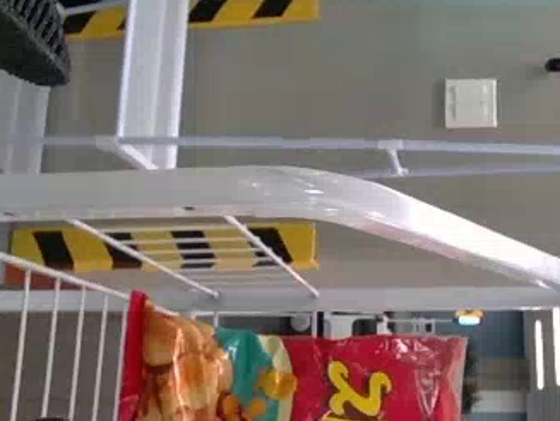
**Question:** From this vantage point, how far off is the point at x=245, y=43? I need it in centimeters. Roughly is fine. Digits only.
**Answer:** 176

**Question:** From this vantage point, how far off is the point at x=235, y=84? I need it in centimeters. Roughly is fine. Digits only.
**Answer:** 173

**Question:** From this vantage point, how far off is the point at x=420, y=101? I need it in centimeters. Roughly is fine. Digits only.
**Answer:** 159

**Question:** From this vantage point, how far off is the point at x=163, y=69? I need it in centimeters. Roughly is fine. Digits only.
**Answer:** 157

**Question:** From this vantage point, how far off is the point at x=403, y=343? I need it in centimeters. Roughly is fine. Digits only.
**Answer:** 44

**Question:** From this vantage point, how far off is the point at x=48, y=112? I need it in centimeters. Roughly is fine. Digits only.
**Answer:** 184

